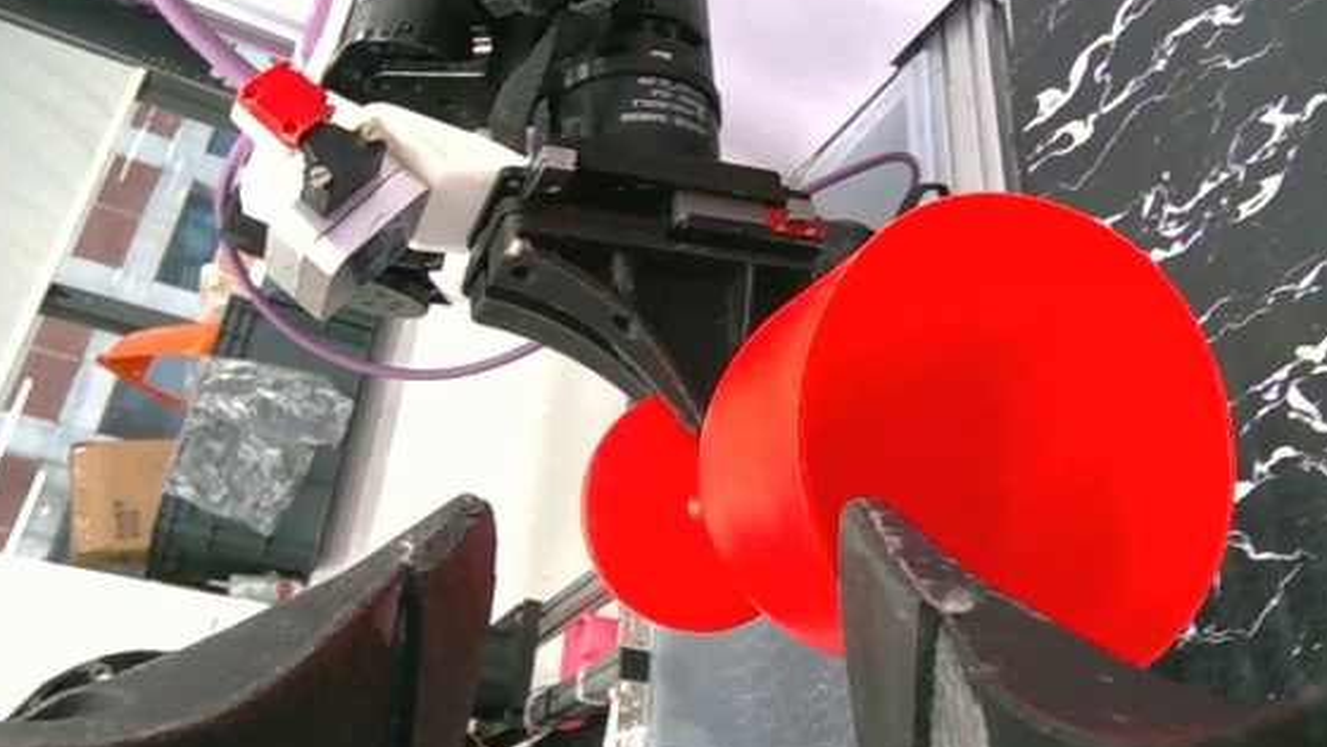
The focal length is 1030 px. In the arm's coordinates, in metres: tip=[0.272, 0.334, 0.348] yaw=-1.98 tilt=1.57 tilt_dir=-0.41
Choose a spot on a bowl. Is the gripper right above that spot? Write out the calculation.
Bowl: at (992, 405)
Spot straight below the gripper: right of the image
Offset right in the image ≈ 0.016 m (measured parallel to the ground, though from here the point appears left of the landing spot)
Offset up in the image ≈ 0.030 m
Image right, in the arm's axes = (cos(yaw), sin(yaw)) = (cos(-1.98), sin(-1.98)) = (-0.398, -0.917)
Image up, in the arm's axes = (-sin(yaw), cos(yaw)) = (0.917, -0.398)
Move = offset right × image right + offset up × image up = 0.016 × (-0.398, -0.917) + 0.030 × (0.917, -0.398) = (0.021, -0.027) m
Goal = tip + move = (0.272, 0.334) + (0.021, -0.027) = (0.293, 0.307) m
Length of the move = √(0.021² + (-0.027)²) = 0.034 m
Lined up (within 0.02 m)? 0.034 ≥ 0.02, so no
